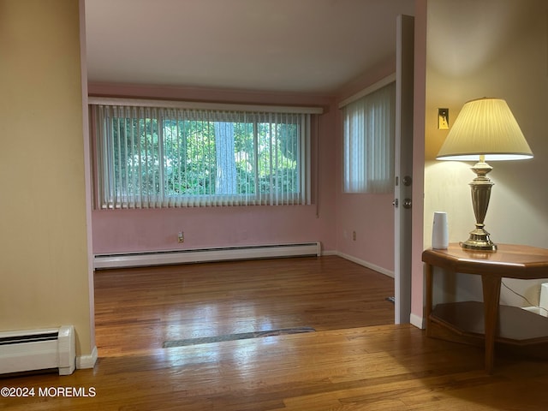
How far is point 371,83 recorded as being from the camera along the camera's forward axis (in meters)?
3.97

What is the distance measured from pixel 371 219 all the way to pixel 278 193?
1.29 metres

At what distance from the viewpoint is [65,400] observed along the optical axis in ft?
4.84

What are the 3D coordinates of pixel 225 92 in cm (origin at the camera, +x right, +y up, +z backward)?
(-63, 146, -454)

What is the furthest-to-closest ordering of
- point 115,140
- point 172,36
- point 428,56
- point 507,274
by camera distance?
point 115,140 > point 172,36 > point 428,56 > point 507,274

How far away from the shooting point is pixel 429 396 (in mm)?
1487

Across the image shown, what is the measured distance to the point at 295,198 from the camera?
483cm

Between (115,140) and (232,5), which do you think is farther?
(115,140)

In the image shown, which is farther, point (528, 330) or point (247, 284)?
point (247, 284)

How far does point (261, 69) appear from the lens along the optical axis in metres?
3.75

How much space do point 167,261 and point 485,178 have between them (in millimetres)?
3653

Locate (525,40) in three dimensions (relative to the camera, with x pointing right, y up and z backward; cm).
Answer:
(154, 101, -214)

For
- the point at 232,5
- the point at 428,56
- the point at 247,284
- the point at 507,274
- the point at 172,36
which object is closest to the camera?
the point at 507,274

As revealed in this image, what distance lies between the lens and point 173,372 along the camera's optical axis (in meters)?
1.70

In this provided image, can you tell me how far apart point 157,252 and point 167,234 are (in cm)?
25

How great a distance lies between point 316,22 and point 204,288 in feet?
8.34

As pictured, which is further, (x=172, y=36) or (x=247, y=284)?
(x=247, y=284)

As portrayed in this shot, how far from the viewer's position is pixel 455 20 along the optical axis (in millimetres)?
2090

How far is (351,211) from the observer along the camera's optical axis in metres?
4.60

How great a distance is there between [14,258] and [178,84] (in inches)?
123

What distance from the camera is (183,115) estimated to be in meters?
4.39

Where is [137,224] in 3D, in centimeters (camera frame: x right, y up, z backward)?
(-173, -24, -441)

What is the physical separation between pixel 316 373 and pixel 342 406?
258mm
